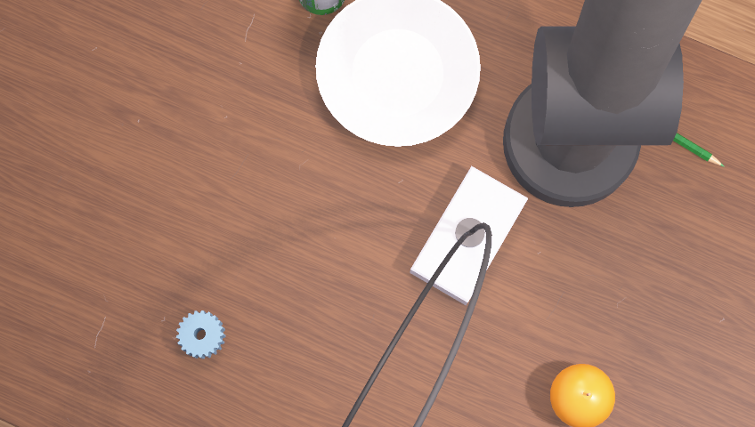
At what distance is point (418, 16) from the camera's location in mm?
1264

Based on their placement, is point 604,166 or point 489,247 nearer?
point 489,247

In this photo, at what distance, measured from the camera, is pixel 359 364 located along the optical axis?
120.3cm

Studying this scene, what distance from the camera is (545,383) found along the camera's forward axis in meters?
1.199

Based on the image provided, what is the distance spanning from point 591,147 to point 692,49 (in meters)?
0.243

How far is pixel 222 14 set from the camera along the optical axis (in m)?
1.277

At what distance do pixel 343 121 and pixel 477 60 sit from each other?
0.510 ft

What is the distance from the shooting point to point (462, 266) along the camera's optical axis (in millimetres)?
1194

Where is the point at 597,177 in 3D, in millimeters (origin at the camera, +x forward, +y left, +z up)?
(1205, -224, 37)

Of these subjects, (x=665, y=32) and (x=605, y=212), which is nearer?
(x=665, y=32)

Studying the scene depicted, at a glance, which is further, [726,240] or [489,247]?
[726,240]

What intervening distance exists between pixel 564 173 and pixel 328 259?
25.6 centimetres

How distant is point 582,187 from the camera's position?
120.3 centimetres

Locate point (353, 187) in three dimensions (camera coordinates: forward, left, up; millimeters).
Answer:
(1239, 25, 27)

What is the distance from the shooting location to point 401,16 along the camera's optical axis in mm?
1266

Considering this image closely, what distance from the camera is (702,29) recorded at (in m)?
2.173

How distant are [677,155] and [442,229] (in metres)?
0.266
